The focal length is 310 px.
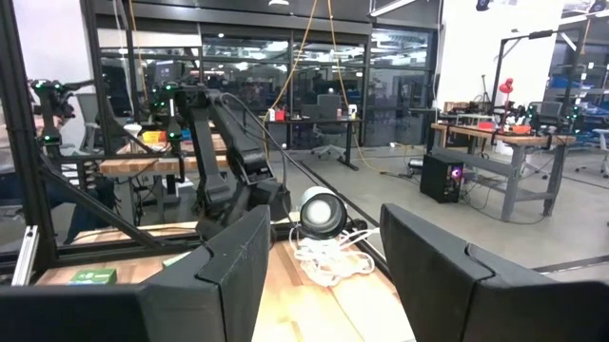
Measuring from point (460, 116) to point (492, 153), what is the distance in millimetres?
583

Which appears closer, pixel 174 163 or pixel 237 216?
pixel 237 216

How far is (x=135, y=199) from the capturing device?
74.21 inches

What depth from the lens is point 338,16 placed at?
16.154ft

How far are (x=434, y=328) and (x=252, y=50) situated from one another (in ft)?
16.505

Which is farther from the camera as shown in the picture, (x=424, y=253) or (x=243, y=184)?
(x=243, y=184)

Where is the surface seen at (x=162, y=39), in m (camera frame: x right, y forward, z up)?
(-1.993, 4.390, 1.849)

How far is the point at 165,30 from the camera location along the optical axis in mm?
4375

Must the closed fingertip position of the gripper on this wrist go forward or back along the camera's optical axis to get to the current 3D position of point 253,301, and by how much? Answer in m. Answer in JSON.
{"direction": "back", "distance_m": 0.026}

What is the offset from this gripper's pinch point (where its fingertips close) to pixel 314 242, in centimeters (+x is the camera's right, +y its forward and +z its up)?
(1.9, 65.5, -16.2)

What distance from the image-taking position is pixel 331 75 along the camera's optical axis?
16.603 feet

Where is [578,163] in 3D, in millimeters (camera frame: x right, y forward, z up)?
(4633, 5161, 88)

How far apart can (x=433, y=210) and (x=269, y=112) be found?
2.494 m

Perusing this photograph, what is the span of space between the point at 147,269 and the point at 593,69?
5.358m

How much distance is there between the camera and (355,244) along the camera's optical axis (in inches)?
31.60

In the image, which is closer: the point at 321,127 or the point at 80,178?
the point at 80,178

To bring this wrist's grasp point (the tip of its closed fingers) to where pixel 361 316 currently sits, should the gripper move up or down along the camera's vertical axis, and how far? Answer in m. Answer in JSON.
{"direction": "down", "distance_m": 0.253}

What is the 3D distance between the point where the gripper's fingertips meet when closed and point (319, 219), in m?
0.625

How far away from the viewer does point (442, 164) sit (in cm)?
345.0

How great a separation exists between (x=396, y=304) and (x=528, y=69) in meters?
3.933

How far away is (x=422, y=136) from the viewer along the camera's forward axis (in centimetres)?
562.0

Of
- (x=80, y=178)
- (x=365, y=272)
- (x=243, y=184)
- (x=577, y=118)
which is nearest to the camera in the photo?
(x=243, y=184)

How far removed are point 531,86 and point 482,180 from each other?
47.36 inches

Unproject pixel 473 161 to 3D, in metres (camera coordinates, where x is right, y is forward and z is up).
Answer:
(1.852, 3.344, 0.078)

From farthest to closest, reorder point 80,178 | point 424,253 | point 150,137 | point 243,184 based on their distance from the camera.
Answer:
point 150,137 → point 80,178 → point 243,184 → point 424,253

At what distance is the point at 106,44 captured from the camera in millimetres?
3933

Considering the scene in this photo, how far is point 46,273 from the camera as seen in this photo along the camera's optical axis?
0.669m
